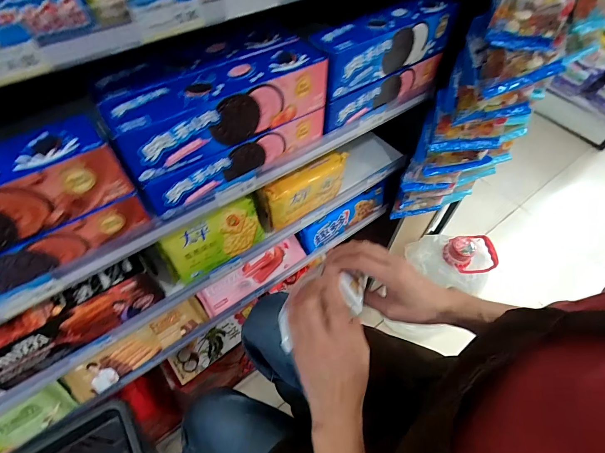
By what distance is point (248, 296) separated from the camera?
0.607 meters

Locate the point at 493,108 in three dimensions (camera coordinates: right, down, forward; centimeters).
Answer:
(27.7, -17.1, 47.0)

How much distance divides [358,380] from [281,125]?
279mm

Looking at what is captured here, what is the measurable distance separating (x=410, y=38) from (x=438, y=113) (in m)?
0.136

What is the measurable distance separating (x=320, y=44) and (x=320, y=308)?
27.2 centimetres

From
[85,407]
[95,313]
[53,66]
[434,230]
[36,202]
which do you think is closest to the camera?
[53,66]

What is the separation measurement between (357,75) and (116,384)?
1.862 ft

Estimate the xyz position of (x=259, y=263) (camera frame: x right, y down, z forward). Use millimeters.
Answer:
(-78, 68, 596)

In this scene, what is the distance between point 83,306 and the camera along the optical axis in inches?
14.00

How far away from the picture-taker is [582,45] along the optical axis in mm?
453

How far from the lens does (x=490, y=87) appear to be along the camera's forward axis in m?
0.436

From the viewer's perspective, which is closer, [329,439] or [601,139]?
[329,439]

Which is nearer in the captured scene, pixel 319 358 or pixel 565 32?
pixel 319 358

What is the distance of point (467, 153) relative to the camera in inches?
21.15

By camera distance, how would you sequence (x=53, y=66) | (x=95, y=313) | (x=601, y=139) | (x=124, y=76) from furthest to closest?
(x=601, y=139)
(x=95, y=313)
(x=124, y=76)
(x=53, y=66)

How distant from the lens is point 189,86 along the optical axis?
284 mm

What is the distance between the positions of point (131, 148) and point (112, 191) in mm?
42

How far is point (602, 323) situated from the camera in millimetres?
221

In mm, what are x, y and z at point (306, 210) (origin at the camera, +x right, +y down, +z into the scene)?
(7, -25, 511)

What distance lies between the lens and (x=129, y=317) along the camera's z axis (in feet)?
1.371

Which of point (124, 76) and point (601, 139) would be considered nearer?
point (124, 76)

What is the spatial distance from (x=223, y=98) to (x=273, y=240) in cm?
26.6

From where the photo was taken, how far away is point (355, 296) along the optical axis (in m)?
0.368
